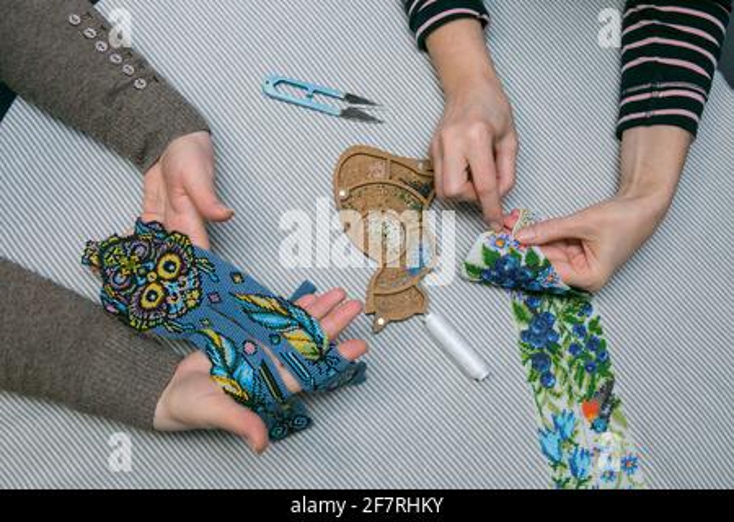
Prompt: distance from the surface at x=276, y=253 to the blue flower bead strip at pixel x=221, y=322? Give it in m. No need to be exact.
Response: 0.10 meters

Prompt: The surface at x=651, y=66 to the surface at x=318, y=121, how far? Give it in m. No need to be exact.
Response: 0.30 meters

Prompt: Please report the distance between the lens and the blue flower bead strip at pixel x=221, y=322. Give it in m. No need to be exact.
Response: 0.98 meters

